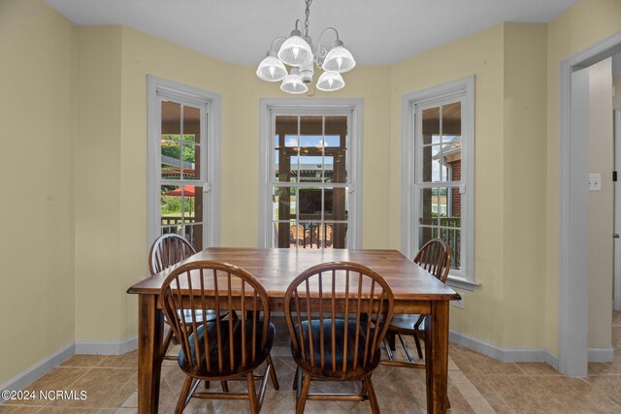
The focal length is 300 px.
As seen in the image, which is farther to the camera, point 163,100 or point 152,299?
point 163,100

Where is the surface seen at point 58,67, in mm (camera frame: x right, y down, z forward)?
(-1897, -1053, 2240)

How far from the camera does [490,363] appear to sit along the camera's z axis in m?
2.28

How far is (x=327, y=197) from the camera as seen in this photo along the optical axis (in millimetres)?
3125

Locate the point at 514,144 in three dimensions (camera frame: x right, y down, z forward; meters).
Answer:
(1.59, -0.48, 2.31)

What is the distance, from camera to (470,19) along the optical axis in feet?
7.56

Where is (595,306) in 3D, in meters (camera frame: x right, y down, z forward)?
(2.17, 0.76, 2.27)

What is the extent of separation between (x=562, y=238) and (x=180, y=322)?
257 cm

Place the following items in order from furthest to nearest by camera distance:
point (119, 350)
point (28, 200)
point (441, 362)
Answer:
1. point (119, 350)
2. point (28, 200)
3. point (441, 362)

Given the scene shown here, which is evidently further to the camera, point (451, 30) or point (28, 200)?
point (451, 30)

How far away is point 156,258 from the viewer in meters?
1.97

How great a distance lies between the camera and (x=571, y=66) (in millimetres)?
2100

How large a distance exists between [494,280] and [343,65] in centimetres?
201

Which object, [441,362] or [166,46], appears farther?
[166,46]

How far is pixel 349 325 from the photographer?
166 centimetres

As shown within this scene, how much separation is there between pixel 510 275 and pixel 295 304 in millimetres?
1888

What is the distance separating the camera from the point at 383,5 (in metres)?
2.15

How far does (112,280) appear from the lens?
2.40m

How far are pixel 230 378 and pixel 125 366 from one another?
137 centimetres

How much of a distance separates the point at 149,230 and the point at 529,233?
3085 millimetres

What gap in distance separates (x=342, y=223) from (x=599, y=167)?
210cm

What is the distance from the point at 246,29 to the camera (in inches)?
96.0

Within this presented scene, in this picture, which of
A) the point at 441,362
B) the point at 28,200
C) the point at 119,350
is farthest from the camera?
the point at 119,350
